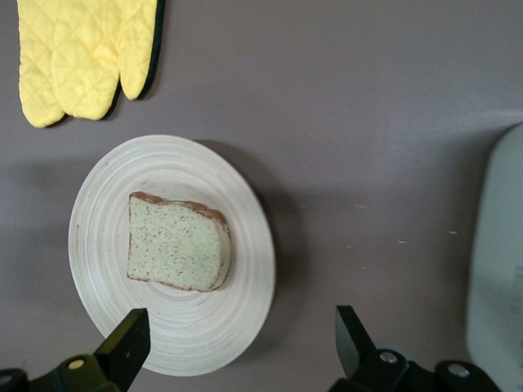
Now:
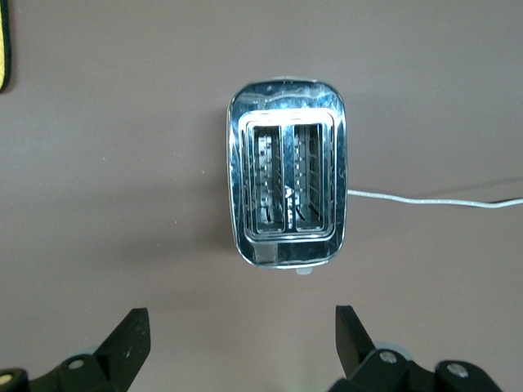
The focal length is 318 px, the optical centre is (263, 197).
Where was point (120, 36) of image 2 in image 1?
[299, 15]
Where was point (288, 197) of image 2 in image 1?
out of view
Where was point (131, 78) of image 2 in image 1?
[305, 79]
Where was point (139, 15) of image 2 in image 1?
out of view
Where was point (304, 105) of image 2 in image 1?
out of view
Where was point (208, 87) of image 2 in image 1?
[438, 96]
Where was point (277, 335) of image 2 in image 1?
out of view
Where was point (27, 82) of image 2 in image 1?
[169, 85]
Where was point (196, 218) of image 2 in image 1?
[375, 317]
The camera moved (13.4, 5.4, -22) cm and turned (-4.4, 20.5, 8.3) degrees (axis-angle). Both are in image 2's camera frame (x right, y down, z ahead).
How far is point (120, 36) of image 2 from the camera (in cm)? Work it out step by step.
Match in image 1: (299, 15)
Lens distortion: small
With the camera's turn undone = (299, 15) rotated by (4.4, -20.5, -8.3) degrees = (151, -22)
Disparity in y = -22 − 36 = -58 px
Pixels from centre = -22 − 197 = -219 px
Depth = (focal length × move down − pixels from centre × move ahead) / disparity = (318 × 5.4 − (-219) × (-22)) / (-58) = (1717.2 − 4818) / (-58) = -3100.8 / (-58) = 53.5 cm
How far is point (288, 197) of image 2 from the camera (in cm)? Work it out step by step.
Match in image 1: out of view, so can't triangulate
Depth ≈ 41.4 cm
